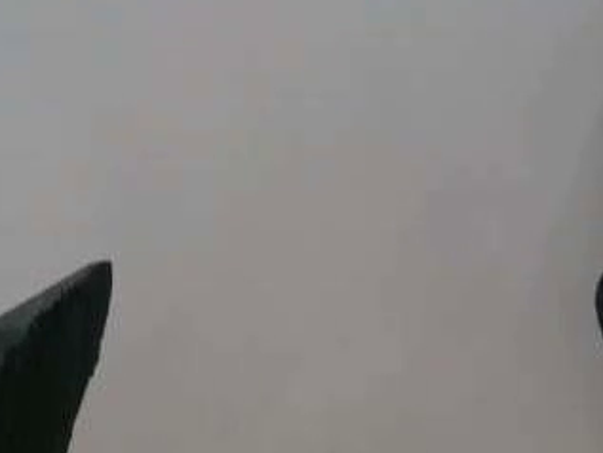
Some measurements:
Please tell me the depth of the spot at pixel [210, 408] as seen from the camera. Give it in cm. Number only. 57.7
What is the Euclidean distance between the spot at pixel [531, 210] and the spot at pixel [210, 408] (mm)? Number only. 315
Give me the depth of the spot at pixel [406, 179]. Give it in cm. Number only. 49.8
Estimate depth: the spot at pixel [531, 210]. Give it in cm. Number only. 49.2
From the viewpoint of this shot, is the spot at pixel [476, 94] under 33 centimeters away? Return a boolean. false
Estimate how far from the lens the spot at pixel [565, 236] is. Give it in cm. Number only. 49.4
